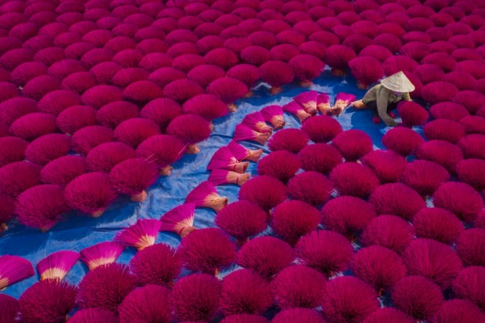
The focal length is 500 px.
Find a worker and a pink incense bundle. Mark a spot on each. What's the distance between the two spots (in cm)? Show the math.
Worker: at (386, 97), depth ≈ 423.4 cm
Pink incense bundle: at (4, 274), depth ≈ 298.8 cm
Difference across the image ≈ 280.7 cm
Depth difference = 423.4 - 298.8 = 124.6 cm
Straight-line distance = √(difference across the image² + depth difference²) = √(280.7² + 124.6²) = 307.1 cm
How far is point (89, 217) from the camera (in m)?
3.46
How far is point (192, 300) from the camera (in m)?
2.66
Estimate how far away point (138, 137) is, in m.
3.79
